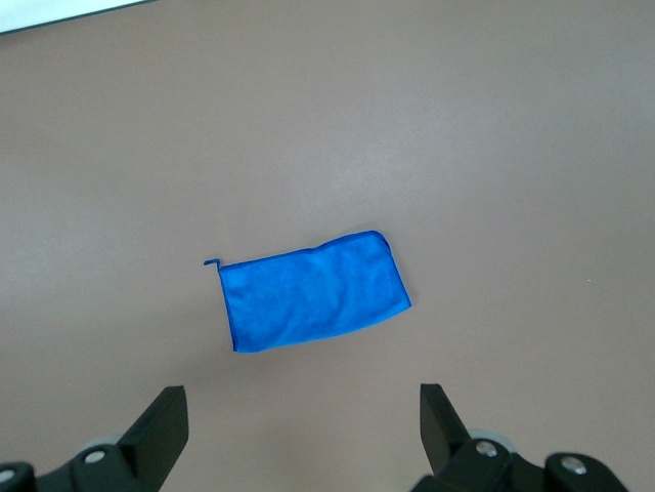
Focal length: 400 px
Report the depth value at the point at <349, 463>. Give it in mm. ~670 mm
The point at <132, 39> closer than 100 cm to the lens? yep
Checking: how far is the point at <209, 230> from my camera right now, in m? ~0.640 m
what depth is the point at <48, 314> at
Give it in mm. ~646 mm
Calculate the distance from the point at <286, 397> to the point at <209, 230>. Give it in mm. ~305 mm
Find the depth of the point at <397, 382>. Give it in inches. ~26.0 in
